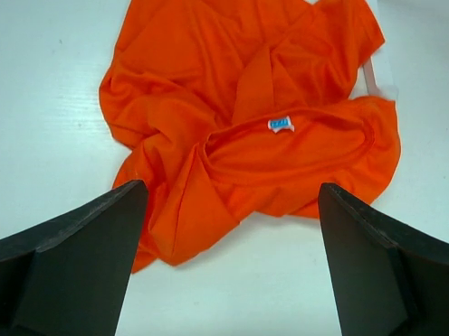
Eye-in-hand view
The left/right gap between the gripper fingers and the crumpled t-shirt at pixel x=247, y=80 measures 0.4 in to the right.
